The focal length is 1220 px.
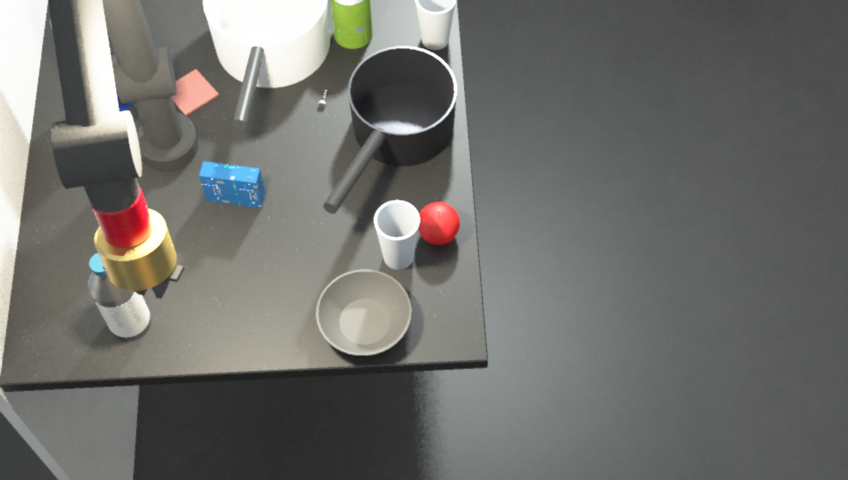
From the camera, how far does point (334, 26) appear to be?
79.88 inches

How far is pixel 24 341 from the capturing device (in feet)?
5.899

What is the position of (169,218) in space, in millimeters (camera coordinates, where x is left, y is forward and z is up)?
(398, 1900, 34)

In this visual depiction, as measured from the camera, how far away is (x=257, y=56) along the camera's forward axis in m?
1.906

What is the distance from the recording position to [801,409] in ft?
8.740

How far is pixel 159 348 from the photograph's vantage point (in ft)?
5.878

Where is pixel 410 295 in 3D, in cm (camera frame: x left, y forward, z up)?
(2.0, 183.2, -8.4)

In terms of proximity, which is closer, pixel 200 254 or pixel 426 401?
pixel 200 254

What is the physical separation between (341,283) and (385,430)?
904 millimetres

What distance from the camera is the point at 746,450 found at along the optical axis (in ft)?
8.592

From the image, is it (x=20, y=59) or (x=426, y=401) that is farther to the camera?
(x=426, y=401)

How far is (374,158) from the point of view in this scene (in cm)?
194.9

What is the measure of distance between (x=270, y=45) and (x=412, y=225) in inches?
14.98

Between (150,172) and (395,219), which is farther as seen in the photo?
(150,172)

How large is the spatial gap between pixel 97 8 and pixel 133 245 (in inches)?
10.66

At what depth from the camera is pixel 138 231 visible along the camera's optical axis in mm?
1385

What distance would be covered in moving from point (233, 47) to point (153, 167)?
23.0cm
